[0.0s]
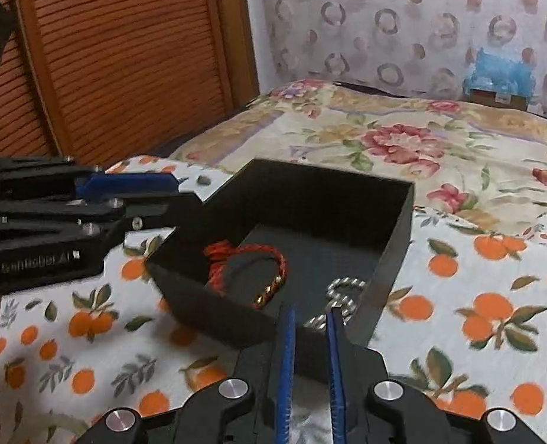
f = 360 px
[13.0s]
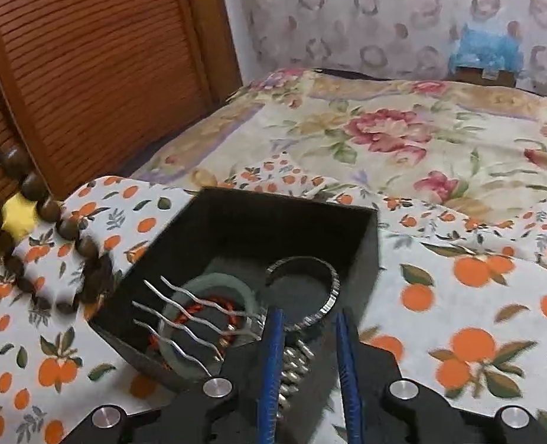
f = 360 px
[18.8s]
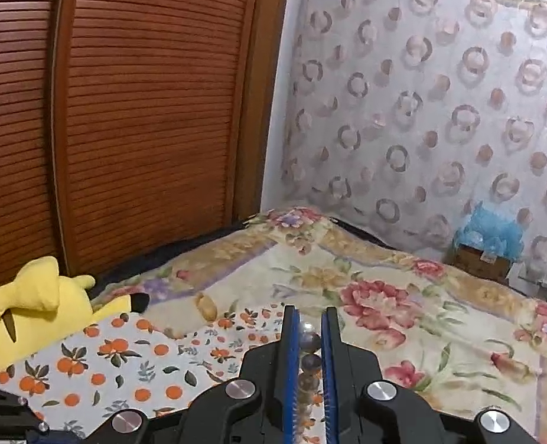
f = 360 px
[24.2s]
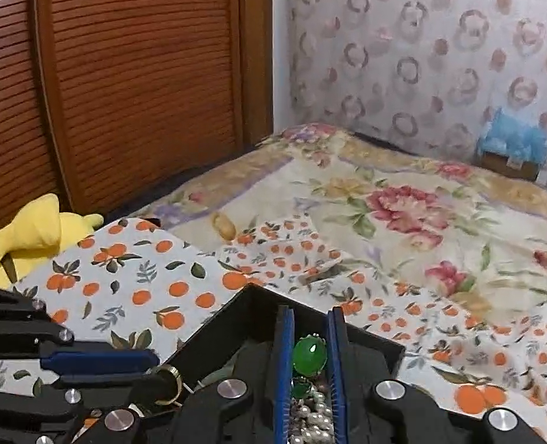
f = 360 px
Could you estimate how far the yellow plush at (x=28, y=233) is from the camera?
Somewhere near 0.587 m.
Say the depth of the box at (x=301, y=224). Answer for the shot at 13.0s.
Close to 0.231 m.
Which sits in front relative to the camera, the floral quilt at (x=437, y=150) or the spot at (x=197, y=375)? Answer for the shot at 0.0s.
I'd say the spot at (x=197, y=375).
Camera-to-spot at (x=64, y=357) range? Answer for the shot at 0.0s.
Roughly 0.228 m.
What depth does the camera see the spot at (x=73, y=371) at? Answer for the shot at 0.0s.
It's about 0.217 m away.
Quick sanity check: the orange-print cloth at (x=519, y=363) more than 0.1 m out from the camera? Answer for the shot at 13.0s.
Yes.
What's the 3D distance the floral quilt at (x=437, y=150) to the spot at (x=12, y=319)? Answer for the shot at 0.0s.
I get 1.027 m.
